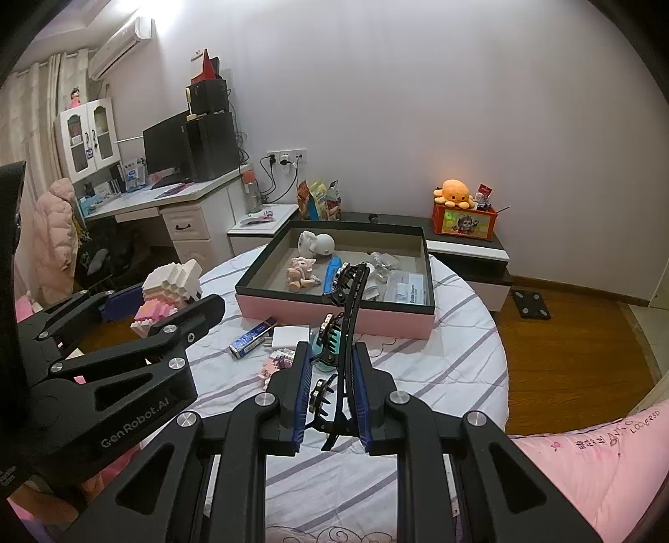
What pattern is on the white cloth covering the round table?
Grey stripes

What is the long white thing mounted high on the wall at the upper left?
It is an air conditioner.

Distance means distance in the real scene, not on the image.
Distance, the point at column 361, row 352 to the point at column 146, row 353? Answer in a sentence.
A straight line from the point at column 361, row 352 to the point at column 146, row 353 would be 93 mm long.

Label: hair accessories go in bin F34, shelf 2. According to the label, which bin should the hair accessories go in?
The hair accessories should go in bin F34.

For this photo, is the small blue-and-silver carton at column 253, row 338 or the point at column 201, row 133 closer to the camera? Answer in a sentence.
Out of the small blue-and-silver carton at column 253, row 338 and the point at column 201, row 133, closest to the camera is the small blue-and-silver carton at column 253, row 338.

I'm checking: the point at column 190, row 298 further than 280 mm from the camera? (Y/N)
N

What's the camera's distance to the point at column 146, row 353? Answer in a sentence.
Looking through the camera, the point at column 146, row 353 is about 85 mm away.

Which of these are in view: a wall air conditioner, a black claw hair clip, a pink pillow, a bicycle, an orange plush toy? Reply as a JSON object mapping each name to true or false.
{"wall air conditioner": true, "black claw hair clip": true, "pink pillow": true, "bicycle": false, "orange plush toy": true}

